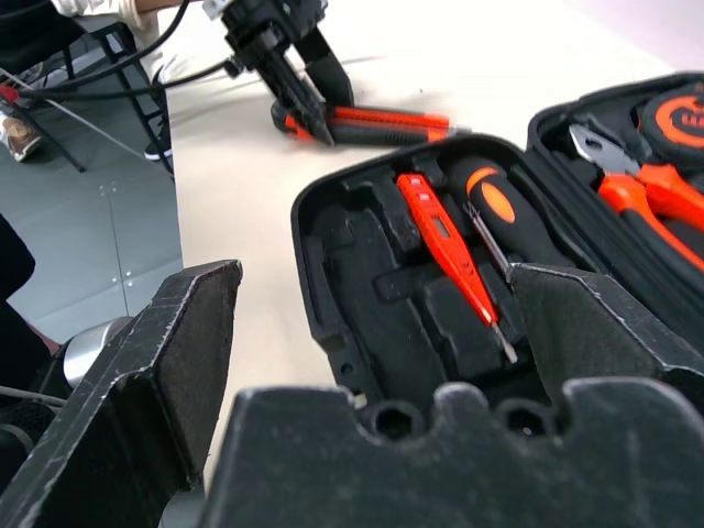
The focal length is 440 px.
In this picture, how far from the camera is the surface at (x=343, y=74)?
A. 56.7 centimetres
B. 10.2 centimetres
C. 32.0 centimetres
D. 18.1 centimetres
Answer: C
Guess how far the surface at (x=405, y=381) is from the lens.
A. 91.5 centimetres
B. 42.3 centimetres
C. 9.0 centimetres
D. 19.5 centimetres
Answer: D
what is distance between the surface at (x=492, y=39) and the surface at (x=405, y=381)
A. 58.7 centimetres
B. 33.3 centimetres
C. 181.7 centimetres
D. 103.2 centimetres
Answer: B
Taking depth into account, what's the distance between the surface at (x=360, y=244) and the surface at (x=679, y=420)?
A. 20.6 centimetres
B. 38.5 centimetres
C. 11.0 centimetres
D. 5.9 centimetres
Answer: A
In this picture, how far from the camera is the surface at (x=360, y=244)?
A. 35.9 centimetres
B. 24.8 centimetres
Answer: B
I'd like the distance from the camera to the surface at (x=492, y=39).
A. 38.7 centimetres
B. 17.6 centimetres
C. 85.0 centimetres
Answer: A
In the actual world, the surface at (x=314, y=475) is how far from the surface at (x=343, y=74)?
A. 32.1 centimetres
B. 68.1 centimetres
Answer: A
